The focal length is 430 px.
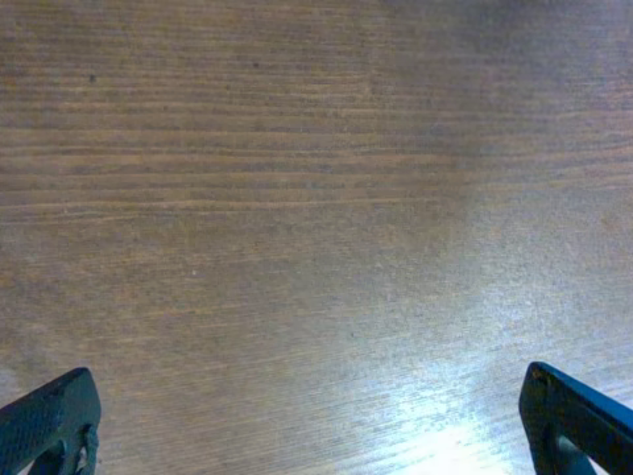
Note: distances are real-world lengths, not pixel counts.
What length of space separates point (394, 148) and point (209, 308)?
0.119 metres

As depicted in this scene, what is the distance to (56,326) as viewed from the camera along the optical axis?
0.606 ft

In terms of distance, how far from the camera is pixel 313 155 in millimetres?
203

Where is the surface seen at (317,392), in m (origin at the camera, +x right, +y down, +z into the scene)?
(0.000, 0.080, 0.222)

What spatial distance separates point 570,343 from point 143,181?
0.850 feet

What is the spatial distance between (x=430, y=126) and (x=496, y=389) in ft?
0.519

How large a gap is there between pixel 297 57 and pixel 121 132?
0.084 meters

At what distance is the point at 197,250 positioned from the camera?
0.196 metres

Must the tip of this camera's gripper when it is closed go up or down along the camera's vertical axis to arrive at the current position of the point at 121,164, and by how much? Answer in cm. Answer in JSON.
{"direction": "up", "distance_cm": 6.5}

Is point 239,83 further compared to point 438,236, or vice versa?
point 438,236

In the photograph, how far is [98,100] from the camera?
17.6 cm

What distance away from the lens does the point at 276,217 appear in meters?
0.203

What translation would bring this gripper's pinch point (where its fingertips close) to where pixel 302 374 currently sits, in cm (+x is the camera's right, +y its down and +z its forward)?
(-0.5, 3.6, 12.3)

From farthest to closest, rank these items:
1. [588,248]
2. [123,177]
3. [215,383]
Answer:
[588,248] > [215,383] > [123,177]

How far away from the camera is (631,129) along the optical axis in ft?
0.817

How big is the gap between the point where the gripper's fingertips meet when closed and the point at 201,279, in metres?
0.116

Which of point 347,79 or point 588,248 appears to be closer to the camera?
point 347,79

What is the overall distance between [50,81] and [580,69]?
262 millimetres

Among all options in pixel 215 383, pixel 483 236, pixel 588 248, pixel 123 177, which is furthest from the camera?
pixel 588 248

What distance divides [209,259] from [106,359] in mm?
65

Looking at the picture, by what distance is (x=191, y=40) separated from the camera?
182 mm

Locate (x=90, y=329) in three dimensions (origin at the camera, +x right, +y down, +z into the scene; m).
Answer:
(-0.101, 0.041, 0.189)

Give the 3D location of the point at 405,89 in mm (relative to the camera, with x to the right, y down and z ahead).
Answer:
(44, -73, 210)

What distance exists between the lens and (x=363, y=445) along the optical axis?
0.234 metres

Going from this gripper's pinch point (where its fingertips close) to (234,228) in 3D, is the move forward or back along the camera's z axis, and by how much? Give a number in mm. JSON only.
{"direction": "forward", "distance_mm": 103}

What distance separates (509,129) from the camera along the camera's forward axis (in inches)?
8.98

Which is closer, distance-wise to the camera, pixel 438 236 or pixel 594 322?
pixel 438 236
